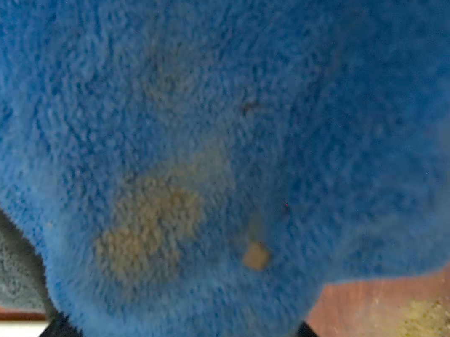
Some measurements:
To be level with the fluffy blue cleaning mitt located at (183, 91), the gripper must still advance 1.3 cm.
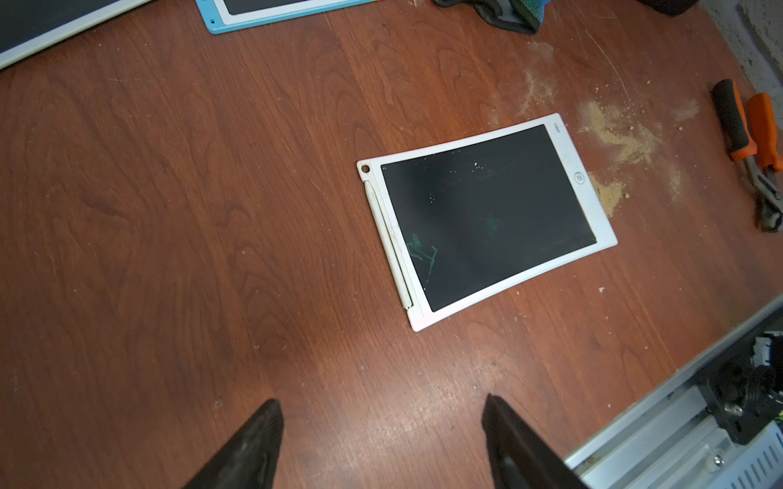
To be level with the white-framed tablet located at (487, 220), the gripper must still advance 20.0 cm.
